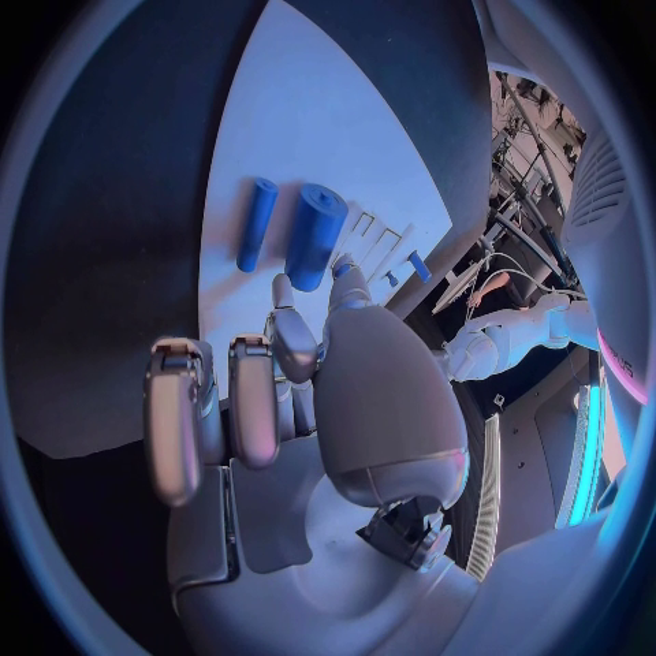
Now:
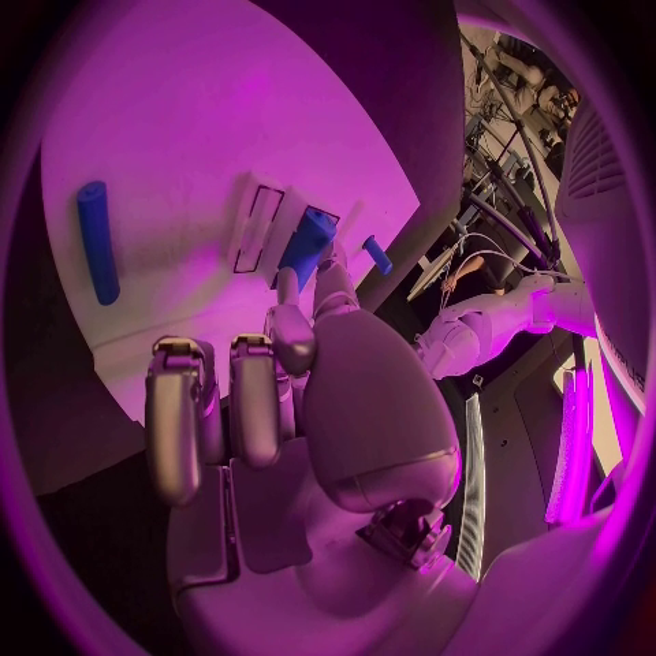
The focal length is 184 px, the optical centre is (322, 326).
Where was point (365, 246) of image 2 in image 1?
[409, 259]
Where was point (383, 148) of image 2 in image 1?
[431, 185]
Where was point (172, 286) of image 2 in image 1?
[281, 271]
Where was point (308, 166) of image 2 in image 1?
[384, 199]
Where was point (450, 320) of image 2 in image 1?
[473, 331]
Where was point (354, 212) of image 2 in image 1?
[406, 232]
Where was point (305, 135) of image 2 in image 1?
[387, 179]
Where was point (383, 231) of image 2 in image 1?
[423, 248]
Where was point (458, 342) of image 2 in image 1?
[479, 350]
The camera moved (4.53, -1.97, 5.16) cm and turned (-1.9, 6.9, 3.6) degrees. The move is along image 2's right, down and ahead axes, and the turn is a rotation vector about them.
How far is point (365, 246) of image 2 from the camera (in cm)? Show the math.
Match in image 1: (409, 259)
Lens distortion: too large to triangulate
Estimated depth ≈ 23.2 cm
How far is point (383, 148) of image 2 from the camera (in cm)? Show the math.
Match in image 1: (431, 185)
Lens distortion: too large to triangulate
Estimated depth ≈ 13.4 cm
